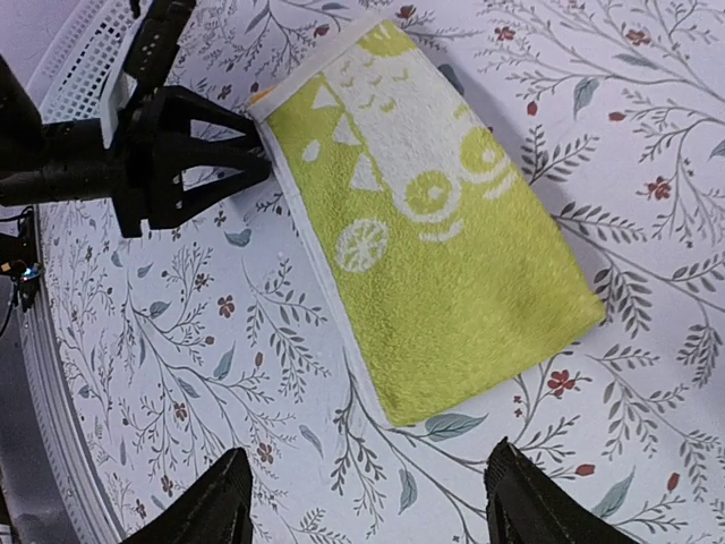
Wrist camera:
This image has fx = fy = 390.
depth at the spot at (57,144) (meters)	0.187
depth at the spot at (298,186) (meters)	0.235
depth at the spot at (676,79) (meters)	0.158
